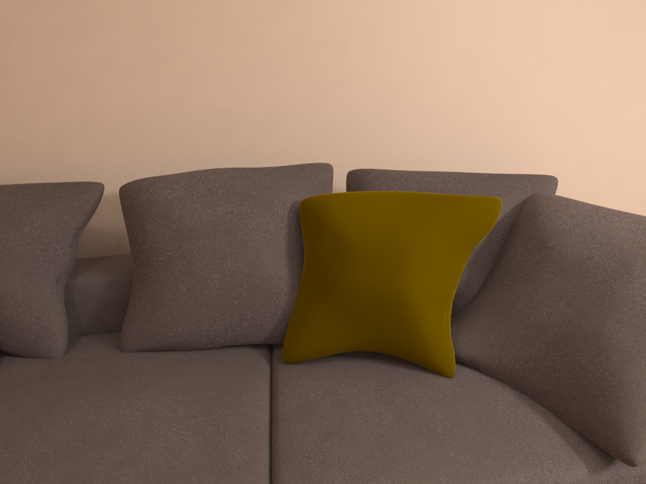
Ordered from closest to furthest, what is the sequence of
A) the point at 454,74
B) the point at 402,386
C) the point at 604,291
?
1. the point at 604,291
2. the point at 402,386
3. the point at 454,74

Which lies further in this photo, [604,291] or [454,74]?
[454,74]

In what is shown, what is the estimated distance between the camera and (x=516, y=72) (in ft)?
7.88

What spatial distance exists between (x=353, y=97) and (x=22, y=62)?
1338 millimetres

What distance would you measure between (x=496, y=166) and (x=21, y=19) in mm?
2054

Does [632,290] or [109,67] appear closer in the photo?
[632,290]

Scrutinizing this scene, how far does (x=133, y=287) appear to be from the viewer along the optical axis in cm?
195

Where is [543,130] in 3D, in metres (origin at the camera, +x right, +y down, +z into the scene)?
(0.98, -0.50, 2.49)

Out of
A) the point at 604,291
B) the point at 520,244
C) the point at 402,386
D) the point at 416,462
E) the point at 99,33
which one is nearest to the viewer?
the point at 416,462

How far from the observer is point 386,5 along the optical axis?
2273 millimetres

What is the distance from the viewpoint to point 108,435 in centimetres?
144

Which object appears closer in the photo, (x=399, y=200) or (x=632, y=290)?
(x=632, y=290)

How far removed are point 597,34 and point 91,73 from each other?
2.12m

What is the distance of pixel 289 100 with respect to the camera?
7.74 feet

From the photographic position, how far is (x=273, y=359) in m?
1.86

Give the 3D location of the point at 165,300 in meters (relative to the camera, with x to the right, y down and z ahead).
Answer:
(-0.52, 0.19, 1.85)

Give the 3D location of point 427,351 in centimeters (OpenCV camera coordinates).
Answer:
(30, 31, 160)

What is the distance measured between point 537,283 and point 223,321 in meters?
0.98

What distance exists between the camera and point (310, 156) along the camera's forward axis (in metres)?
2.44

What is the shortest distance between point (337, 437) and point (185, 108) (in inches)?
60.1

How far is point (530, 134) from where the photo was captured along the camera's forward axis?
98.2 inches

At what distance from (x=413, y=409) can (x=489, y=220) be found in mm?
594

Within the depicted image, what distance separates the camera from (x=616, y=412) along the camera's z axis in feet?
4.19
